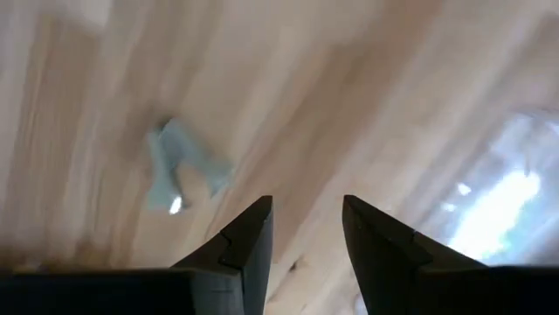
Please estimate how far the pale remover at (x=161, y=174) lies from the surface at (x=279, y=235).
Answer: The distance of the pale remover at (x=161, y=174) from the surface at (x=279, y=235) is about 101 millimetres.
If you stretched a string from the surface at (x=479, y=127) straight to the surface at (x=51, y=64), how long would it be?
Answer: As the crow flies, the surface at (x=479, y=127) to the surface at (x=51, y=64) is 281 millimetres.
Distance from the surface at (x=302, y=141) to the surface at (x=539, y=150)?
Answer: The vector from the surface at (x=539, y=150) to the surface at (x=302, y=141) has a length of 181 millimetres.
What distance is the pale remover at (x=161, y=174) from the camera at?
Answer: The distance between the lens and the pale remover at (x=161, y=174) is 198 millimetres.
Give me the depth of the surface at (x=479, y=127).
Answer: Looking through the camera, the surface at (x=479, y=127) is about 203 millimetres away.
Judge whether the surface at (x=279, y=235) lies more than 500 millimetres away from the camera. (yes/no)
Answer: no
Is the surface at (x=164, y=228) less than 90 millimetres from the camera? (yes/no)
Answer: no
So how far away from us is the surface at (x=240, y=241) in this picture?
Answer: Measured from the camera, the surface at (x=240, y=241) is 70 millimetres away.
